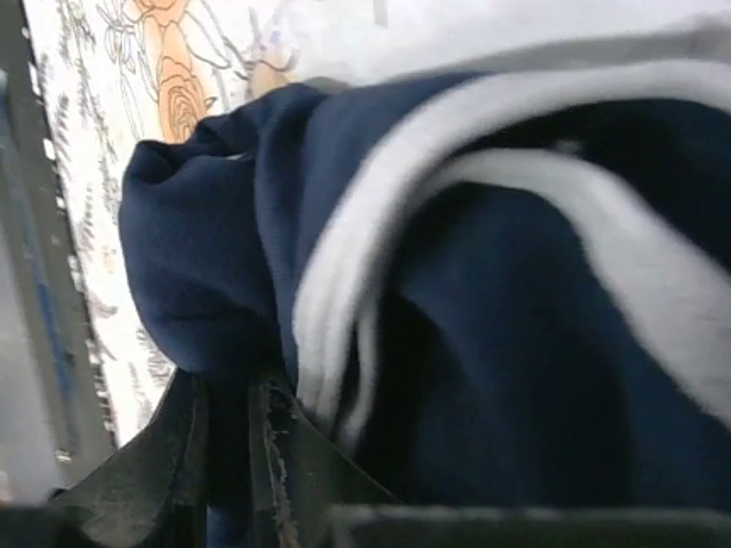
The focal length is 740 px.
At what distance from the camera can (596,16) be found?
82mm

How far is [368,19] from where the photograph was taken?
0.357 feet

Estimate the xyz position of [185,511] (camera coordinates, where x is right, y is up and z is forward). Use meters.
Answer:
(-0.019, -0.025, 0.074)

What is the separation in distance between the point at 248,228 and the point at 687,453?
0.245 feet

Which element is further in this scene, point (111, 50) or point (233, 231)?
point (111, 50)

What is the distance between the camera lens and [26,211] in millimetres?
310

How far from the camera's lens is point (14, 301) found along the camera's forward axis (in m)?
0.386

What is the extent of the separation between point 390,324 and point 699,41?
48 mm

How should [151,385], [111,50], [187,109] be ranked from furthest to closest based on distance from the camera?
[151,385], [111,50], [187,109]

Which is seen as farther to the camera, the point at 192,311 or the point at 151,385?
the point at 151,385

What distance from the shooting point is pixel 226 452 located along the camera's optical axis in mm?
122

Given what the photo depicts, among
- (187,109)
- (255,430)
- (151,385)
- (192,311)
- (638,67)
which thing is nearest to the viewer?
(638,67)

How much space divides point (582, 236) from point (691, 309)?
0.013m

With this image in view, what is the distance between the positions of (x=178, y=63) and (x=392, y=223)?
9.1cm

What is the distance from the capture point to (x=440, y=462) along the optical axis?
10.2 cm

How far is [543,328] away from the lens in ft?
0.272

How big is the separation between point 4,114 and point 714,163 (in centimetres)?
29.8

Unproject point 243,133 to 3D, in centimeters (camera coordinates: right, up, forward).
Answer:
(-2.2, 2.5, 13.1)

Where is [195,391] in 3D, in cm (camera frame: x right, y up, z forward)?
(-2.9, -2.0, 12.0)

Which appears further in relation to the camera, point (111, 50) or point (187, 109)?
point (111, 50)

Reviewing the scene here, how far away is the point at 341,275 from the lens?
0.320 feet

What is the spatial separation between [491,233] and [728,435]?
0.030 meters

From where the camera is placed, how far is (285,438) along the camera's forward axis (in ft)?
0.328
